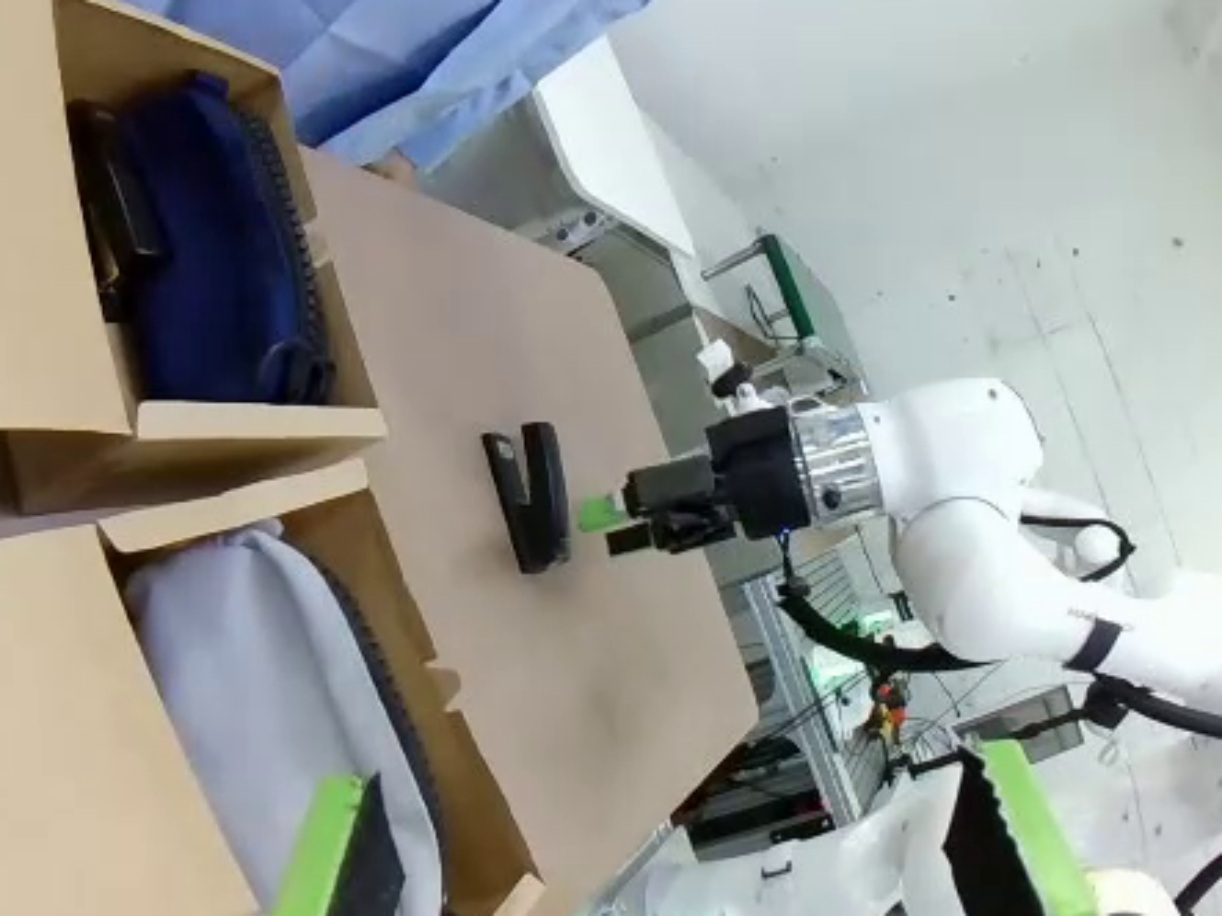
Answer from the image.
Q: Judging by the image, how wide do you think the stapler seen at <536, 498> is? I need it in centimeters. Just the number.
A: 6
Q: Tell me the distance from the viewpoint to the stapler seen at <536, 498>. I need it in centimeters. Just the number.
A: 79
